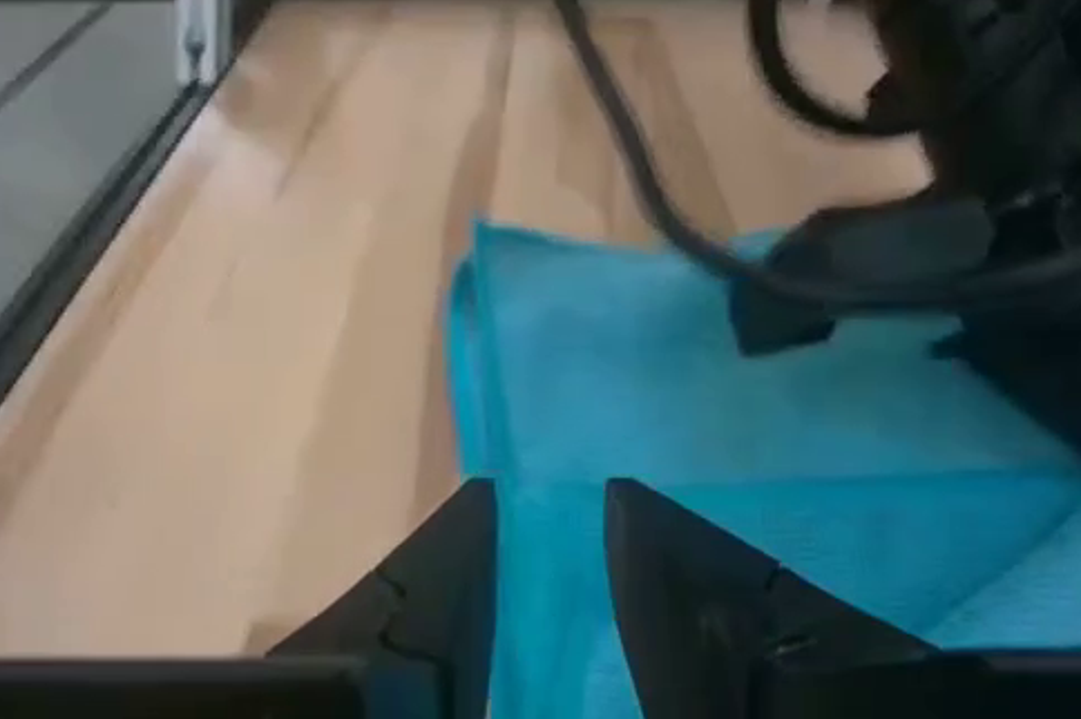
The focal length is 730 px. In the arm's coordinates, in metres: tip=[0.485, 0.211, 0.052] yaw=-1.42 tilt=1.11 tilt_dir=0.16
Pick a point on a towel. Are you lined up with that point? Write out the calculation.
Towel: at (702, 398)
Spot straight below the gripper: (532, 667)
Error right in the image ~ 0.051 m
Error up in the image ~ 0.073 m
Image right, in the arm's axes = (cos(yaw), sin(yaw)) = (cos(-1.42), sin(-1.42)) = (0.150, -0.989)
Image up, in the arm's axes = (-sin(yaw), cos(yaw)) = (0.989, 0.150)
Move = error right * image right + error up * image up = 0.051 * (0.150, -0.989) + 0.073 * (0.989, 0.150) = (0.080, -0.039) m
Target = tip + move = (0.485, 0.211) + (0.080, -0.039) = (0.565, 0.172) m
Distance to move = sqrt(0.080**2 + (-0.039)**2) = 0.089 m
Lined up (within 0.02 m)? 0.089 >= 0.02, so no
